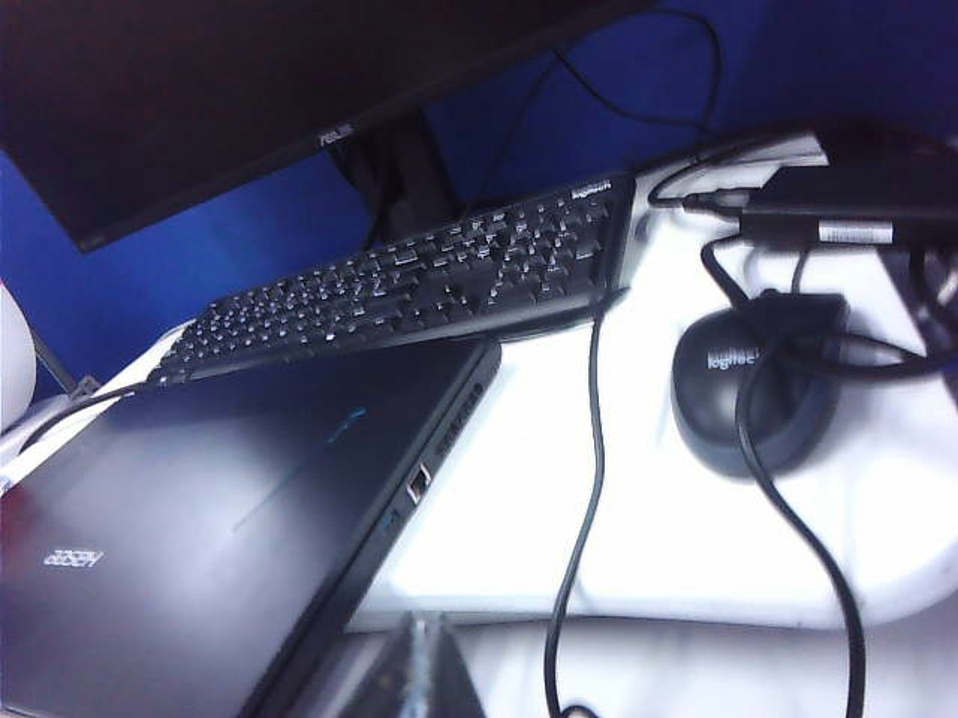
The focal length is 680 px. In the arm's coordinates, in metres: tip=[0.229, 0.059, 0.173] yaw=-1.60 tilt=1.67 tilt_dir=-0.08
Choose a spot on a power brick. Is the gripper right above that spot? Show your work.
Power brick: at (853, 201)
Where the gripper would land: below the image
Offset right in the image: about 0.171 m
Offset up in the image: about 0.275 m
Image right, in the arm's axes = (cos(yaw), sin(yaw)) = (cos(-1.60), sin(-1.60)) = (-0.029, -1.000)
Image up, in the arm's axes = (-sin(yaw), cos(yaw)) = (1.000, -0.029)
Move = offset right * image right + offset up * image up = 0.171 * (-0.029, -1.000) + 0.275 * (1.000, -0.029) = (0.270, -0.179) m
Target = tip + move = (0.229, 0.059) + (0.270, -0.179) = (0.499, -0.120) m
Distance to move = sqrt(0.270^2 + (-0.179)^2) = 0.324 m
Lined up (within 0.02 m)? 0.324 >= 0.02, so no
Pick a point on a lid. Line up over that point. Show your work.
Lid: at (195, 525)
Where the gripper would land: below the image
Offset right in the image: about -0.183 m
Offset up in the image: about 0.195 m
Image right, in the arm's axes = (cos(yaw), sin(yaw)) = (cos(-1.60), sin(-1.60)) = (-0.029, -1.000)
Image up, in the arm's axes = (-sin(yaw), cos(yaw)) = (1.000, -0.029)
Move = offset right * image right + offset up * image up = -0.183 * (-0.029, -1.000) + 0.195 * (1.000, -0.029) = (0.200, 0.177) m
Target = tip + move = (0.229, 0.059) + (0.200, 0.177) = (0.429, 0.236) m
Distance to move = sqrt(0.200^2 + 0.177^2) = 0.267 m
Already lined up (within 0.02 m)? 0.267 >= 0.02, so no
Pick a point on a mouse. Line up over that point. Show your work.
Mouse: at (710, 392)
Where the gripper would land: below the image
Offset right in the image: about 0.063 m
Offset up in the image: about 0.152 m
Image right, in the arm's axes = (cos(yaw), sin(yaw)) = (cos(-1.60), sin(-1.60)) = (-0.029, -1.000)
Image up, in the arm's axes = (-sin(yaw), cos(yaw)) = (1.000, -0.029)
Move = offset right * image right + offset up * image up = 0.063 * (-0.029, -1.000) + 0.152 * (1.000, -0.029) = (0.150, -0.067) m
Target = tip + move = (0.229, 0.059) + (0.150, -0.067) = (0.379, -0.008) m
Distance to move = sqrt(0.150^2 + (-0.067)^2) = 0.164 m
Already lined up (within 0.02 m)? 0.164 >= 0.02, so no
